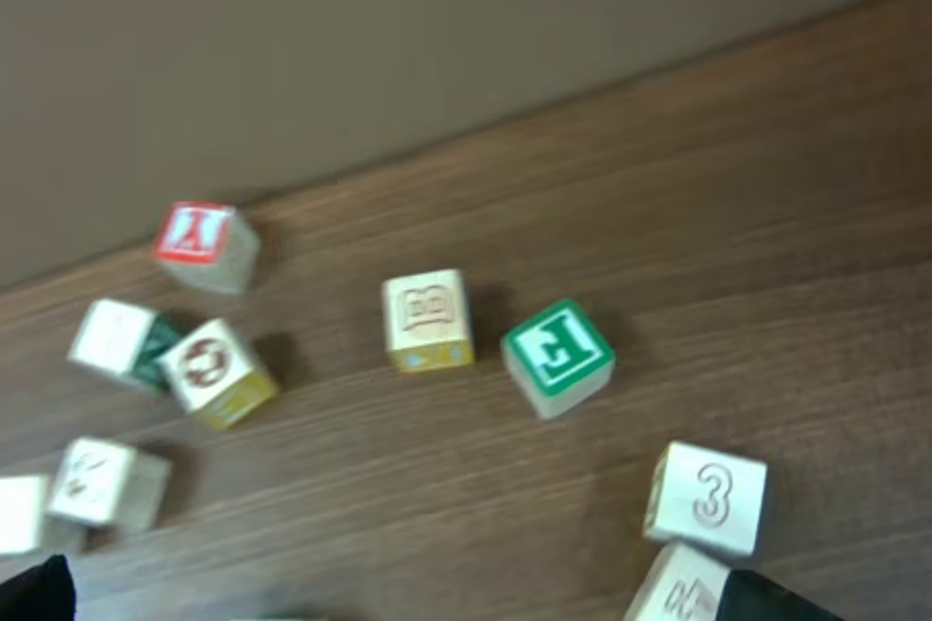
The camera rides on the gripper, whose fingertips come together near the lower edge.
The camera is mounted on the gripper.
The left-right offset of the pale cube at (710, 484) with respect to the end effector is 10.4 cm to the right.
To be level with the pale cube at (710, 484), the gripper must still advance 11.2 cm.
The green-marked cube at (558, 356) lies to the gripper's right.
Depth-wise, along the approach, the green-marked cube at (558, 356) lies in front of the fingers by 15.2 cm.
